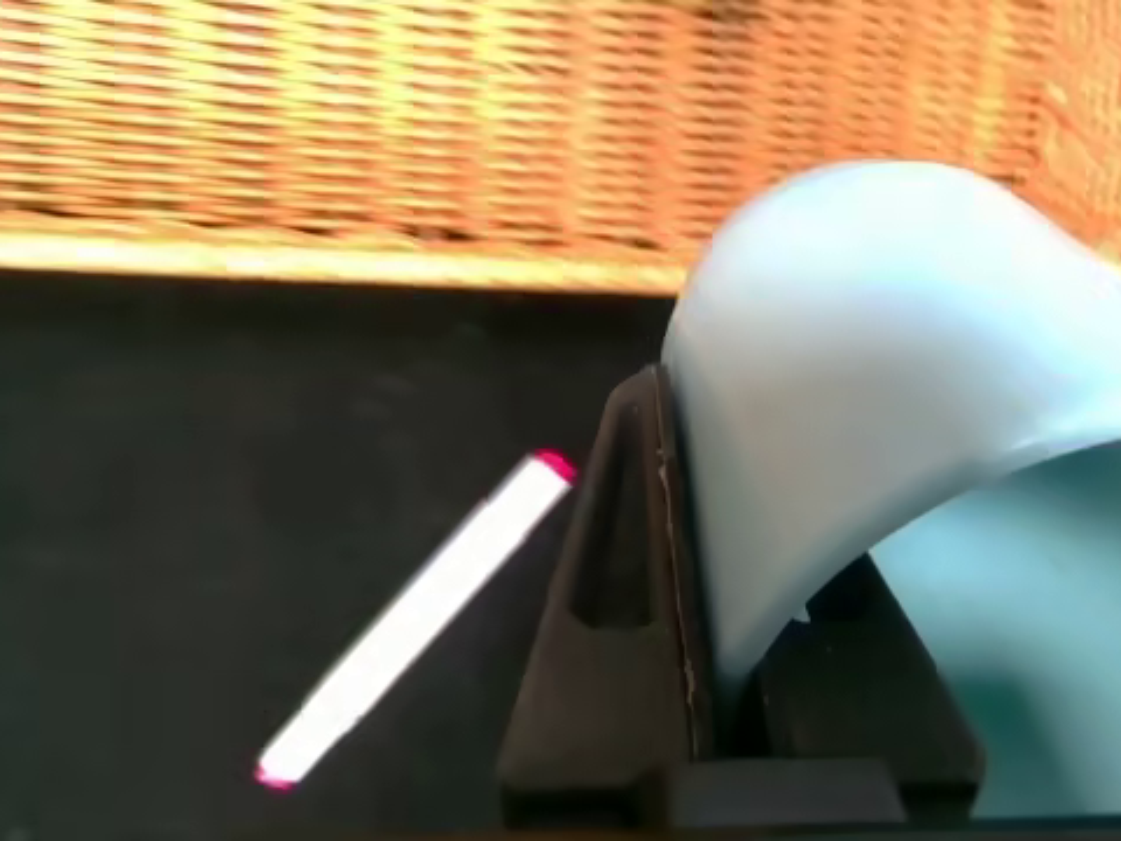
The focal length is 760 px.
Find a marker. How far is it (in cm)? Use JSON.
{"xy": [493, 529], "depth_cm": 26.3}
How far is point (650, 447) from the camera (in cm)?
10.3
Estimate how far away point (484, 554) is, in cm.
26.4
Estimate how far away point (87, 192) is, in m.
0.21
